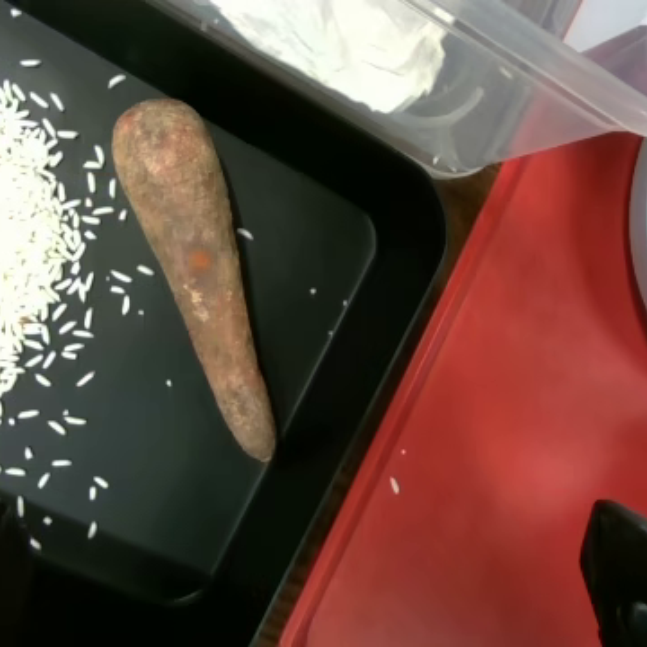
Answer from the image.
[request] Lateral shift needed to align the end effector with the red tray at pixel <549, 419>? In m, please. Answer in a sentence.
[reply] Lining my fingers up with the red tray at pixel <549, 419> takes a sideways move of 0.104 m to the right.
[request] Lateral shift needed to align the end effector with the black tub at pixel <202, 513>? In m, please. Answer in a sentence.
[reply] Lining my fingers up with the black tub at pixel <202, 513> takes a sideways move of 0.037 m to the left.
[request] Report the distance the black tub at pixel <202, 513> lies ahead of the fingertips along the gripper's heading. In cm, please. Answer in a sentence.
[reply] The gripper's remaining advance to be level with the black tub at pixel <202, 513> is 9.2 cm.
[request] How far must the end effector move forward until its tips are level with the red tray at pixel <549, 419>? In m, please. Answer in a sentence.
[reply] Counting only the direction the gripper points, the red tray at pixel <549, 419> is ahead of the jaw tips by 0.132 m.
